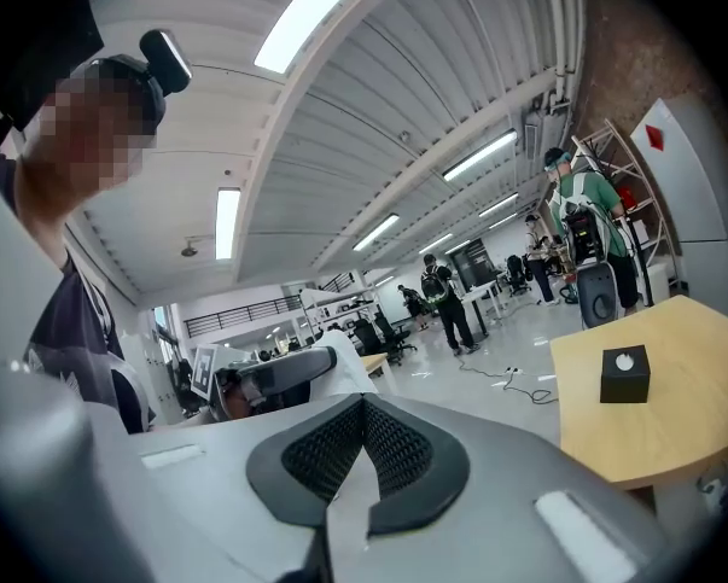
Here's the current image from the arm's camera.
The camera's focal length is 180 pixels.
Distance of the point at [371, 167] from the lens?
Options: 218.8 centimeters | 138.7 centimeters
218.8 centimeters

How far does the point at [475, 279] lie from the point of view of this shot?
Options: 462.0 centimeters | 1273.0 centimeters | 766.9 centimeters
462.0 centimeters

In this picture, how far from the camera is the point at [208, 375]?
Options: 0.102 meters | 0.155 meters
0.155 meters

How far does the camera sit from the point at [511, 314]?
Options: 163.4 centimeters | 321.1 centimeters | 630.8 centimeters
321.1 centimeters

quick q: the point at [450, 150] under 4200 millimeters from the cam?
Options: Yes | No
Yes

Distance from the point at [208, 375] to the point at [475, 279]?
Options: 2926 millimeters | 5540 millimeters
5540 millimeters

